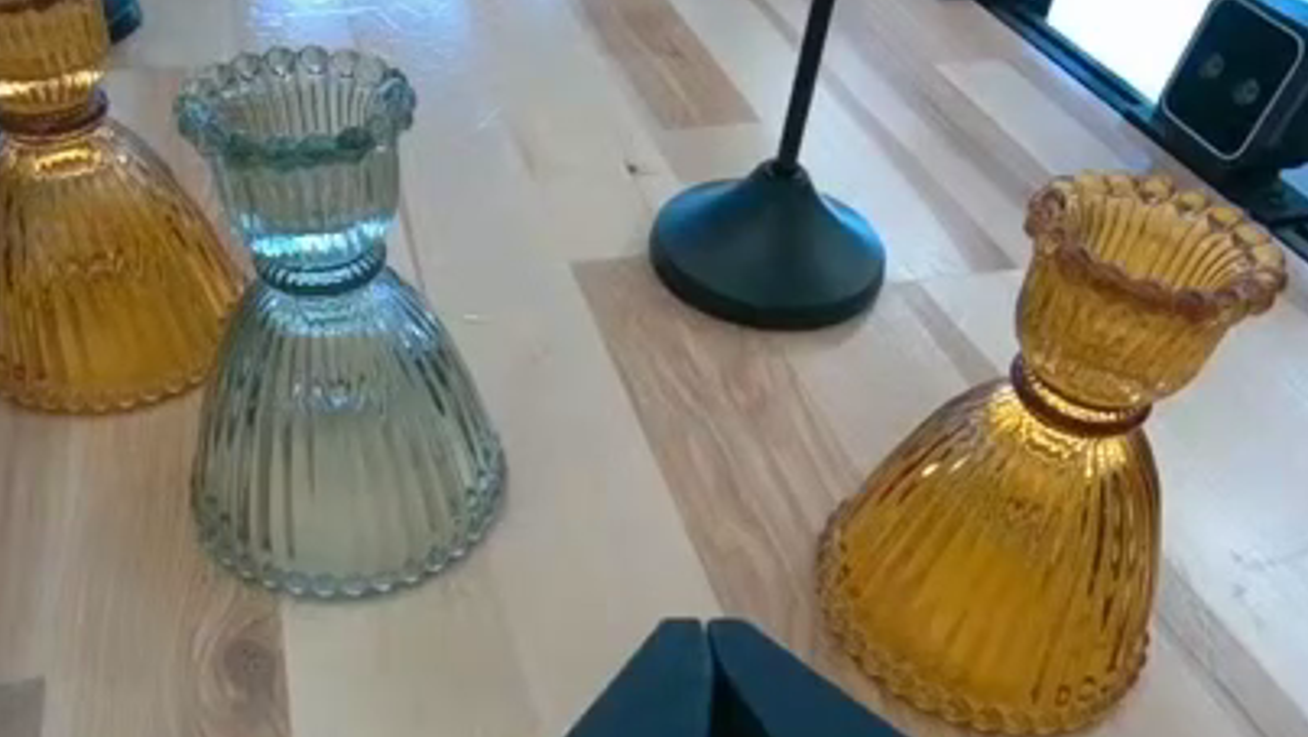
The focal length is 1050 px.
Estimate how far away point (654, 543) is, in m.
0.25
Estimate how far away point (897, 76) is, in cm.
42.8
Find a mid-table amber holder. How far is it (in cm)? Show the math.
Pixel: (991, 543)
Edge pixels: (941, 712), (1139, 179)
Size in pixels = sqrt((1139 - 941)^2 + (712 - 179)^2) = 569 px
True size ≈ 10.7 cm
Depth = focal length * true size / size in pixels = 1050 * 10.7 / 569 = 19.7 cm
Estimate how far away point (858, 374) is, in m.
0.29
